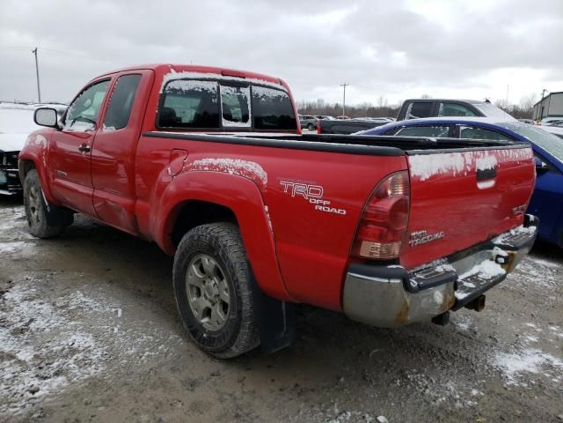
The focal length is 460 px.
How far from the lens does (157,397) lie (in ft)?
8.57

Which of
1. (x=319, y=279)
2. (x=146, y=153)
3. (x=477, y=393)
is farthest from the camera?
(x=146, y=153)

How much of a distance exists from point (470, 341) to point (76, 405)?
105 inches

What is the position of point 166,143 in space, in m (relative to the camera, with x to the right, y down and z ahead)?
(-0.81, -0.48, 3.25)

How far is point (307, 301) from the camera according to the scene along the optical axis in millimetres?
2439

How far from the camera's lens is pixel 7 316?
11.6 feet

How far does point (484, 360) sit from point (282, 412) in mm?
1493

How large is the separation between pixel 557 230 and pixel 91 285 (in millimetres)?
4857

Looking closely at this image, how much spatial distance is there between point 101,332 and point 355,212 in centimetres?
222

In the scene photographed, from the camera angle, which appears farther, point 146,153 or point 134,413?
point 146,153

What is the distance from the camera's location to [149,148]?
11.2 ft

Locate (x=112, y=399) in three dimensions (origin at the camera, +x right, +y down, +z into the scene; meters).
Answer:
(-0.95, 1.06, 2.59)

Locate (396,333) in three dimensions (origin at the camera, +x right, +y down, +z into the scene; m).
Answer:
(0.87, 0.92, 3.47)

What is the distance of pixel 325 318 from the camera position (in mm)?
3701

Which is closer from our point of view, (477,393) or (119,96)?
(477,393)

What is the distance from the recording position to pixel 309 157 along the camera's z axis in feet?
7.59

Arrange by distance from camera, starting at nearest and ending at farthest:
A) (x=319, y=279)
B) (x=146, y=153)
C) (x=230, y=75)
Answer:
(x=319, y=279), (x=146, y=153), (x=230, y=75)

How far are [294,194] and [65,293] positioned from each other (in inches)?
107

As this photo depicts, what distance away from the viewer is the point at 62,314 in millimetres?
3607

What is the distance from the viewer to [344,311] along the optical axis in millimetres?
2268

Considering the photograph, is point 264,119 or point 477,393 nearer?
point 477,393

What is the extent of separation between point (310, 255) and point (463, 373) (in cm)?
146

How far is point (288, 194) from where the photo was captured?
236 cm
